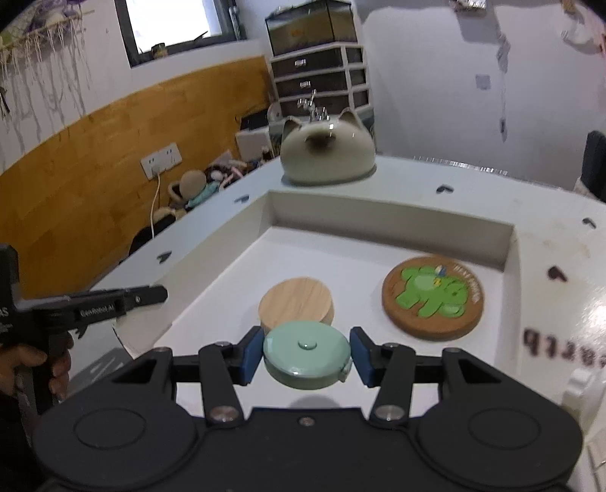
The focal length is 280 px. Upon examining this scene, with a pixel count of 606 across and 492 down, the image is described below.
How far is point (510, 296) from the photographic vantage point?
0.198 meters

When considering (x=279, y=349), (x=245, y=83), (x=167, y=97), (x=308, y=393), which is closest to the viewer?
(x=279, y=349)

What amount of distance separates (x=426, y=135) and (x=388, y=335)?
1.047 metres

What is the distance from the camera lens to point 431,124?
3.123 feet

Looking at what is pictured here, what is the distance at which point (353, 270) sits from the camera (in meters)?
0.297

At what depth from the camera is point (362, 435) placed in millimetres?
49

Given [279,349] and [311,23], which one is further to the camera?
[311,23]

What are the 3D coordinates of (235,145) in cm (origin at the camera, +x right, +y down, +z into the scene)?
(-34.8, -55.2, 122.2)

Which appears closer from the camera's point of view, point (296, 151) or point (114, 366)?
point (114, 366)

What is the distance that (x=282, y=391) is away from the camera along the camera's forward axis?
0.659 ft

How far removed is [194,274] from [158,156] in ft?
2.956

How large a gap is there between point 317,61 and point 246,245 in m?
0.864

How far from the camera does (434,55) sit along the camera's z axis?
758 mm

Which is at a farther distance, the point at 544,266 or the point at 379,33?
the point at 379,33

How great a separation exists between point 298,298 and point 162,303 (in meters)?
0.144

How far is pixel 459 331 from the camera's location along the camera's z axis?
0.202 m

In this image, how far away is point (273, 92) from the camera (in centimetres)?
128.4

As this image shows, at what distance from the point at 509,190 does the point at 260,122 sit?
3.564 ft

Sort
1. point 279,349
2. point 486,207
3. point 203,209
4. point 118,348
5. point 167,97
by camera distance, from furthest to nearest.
point 167,97 → point 203,209 → point 486,207 → point 118,348 → point 279,349

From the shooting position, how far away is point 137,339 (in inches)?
9.58

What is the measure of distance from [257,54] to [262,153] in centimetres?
61.6

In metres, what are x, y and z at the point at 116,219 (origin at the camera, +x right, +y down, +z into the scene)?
(-0.731, -0.163, 0.882)

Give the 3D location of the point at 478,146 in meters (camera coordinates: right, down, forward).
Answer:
(0.649, -0.446, 0.879)
